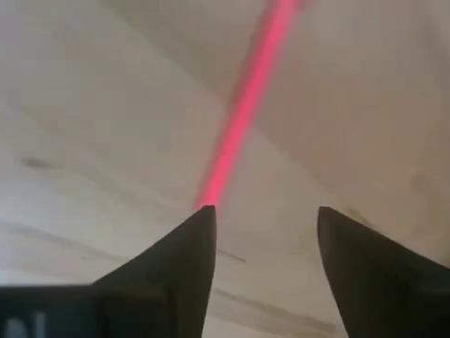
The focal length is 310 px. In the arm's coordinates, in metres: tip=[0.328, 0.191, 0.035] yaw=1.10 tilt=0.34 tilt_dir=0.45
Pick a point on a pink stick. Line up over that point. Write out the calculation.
Pink stick: at (246, 103)
Where the gripper would land: (239, 158)
Error right in the image ~ 0.003 m
Error up in the image ~ 0.026 m
Image right, in the arm's axes = (cos(yaw), sin(yaw)) = (cos(1.10), sin(1.10)) = (0.454, 0.891)
Image up, in the arm's axes = (-sin(yaw), cos(yaw)) = (-0.891, 0.454)
Move = error right * image right + error up * image up = 0.003 * (0.454, 0.891) + 0.026 * (-0.891, 0.454) = (-0.022, 0.014) m
Target = tip + move = (0.328, 0.191) + (-0.022, 0.014) = (0.306, 0.205) m
Distance to move = sqrt((-0.022)**2 + 0.014**2) = 0.026 m
Already lined up (within 0.02 m)? 0.026 >= 0.02, so no
